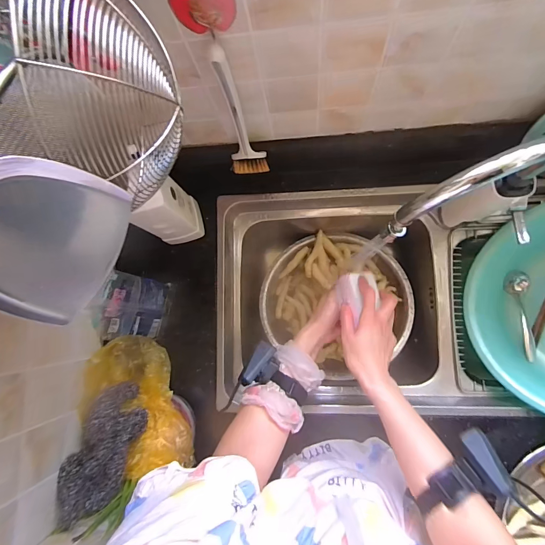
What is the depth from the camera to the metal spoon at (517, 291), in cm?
67.6
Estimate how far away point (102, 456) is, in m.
0.474
